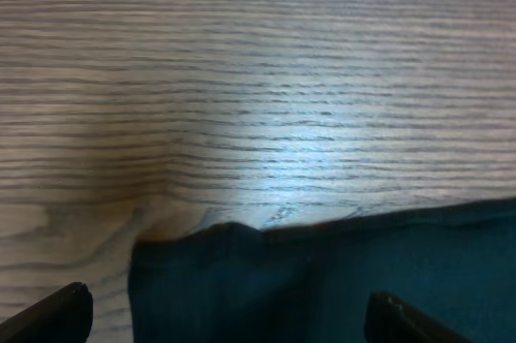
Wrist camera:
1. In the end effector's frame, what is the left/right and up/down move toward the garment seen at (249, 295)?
0.9 centimetres to the right, then 3.5 centimetres down
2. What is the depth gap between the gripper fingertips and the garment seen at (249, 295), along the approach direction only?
3.8 centimetres
